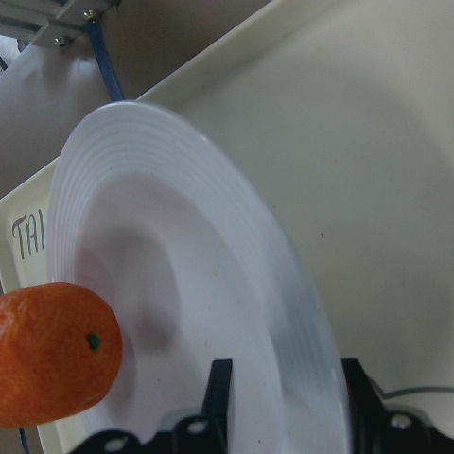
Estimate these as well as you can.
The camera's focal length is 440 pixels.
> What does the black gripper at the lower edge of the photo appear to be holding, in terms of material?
Smooth white plastic or ceramic
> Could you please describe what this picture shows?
The picture shows a close view of a tilted white dish at a black gripper, with an orange citrus fruit at the left and a pale tray with handwritten lettering beneath.
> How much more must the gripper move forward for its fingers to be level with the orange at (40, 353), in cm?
4.6 centimetres
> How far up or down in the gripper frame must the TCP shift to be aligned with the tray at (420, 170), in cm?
Up by 7.8 centimetres
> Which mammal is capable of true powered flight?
The bat is the only mammal capable of true powered flight.
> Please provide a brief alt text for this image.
A robot gripper grasps the rim of a white dish beside an orange fruit, above a cream-coloured tray.
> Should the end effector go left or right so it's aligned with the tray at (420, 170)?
Right
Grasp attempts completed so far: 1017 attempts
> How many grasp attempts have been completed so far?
1017 attempts
